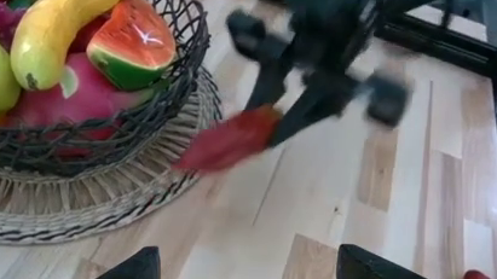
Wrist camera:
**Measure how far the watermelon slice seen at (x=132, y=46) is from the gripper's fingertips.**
Right now, the watermelon slice seen at (x=132, y=46) is 11.3 in from the gripper tips.

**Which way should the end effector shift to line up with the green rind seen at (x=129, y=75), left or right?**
To reach the green rind seen at (x=129, y=75), the hand has to go left.

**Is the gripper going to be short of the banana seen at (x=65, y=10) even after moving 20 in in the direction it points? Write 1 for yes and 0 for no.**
0

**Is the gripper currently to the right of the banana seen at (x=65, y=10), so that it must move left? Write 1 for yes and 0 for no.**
1

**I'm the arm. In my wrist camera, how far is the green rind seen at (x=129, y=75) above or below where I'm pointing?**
Seen from the wrist camera, the green rind seen at (x=129, y=75) sits off the gripper axis vertically, at 1.5 in up.

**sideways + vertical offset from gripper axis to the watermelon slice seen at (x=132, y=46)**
To line the gripper up with the watermelon slice seen at (x=132, y=46) in its own frame, it should move 3.2 in left and 2.5 in up.

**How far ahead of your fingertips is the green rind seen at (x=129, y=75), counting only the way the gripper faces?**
The forward offset of the green rind seen at (x=129, y=75) from the gripper's fingertips along the gripper's pointing direction is 10.2 in.

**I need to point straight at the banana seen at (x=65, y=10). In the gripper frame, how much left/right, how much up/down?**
To center the banana seen at (x=65, y=10) on the tool axis, the gripper moves 5.1 in left and 3.5 in up.

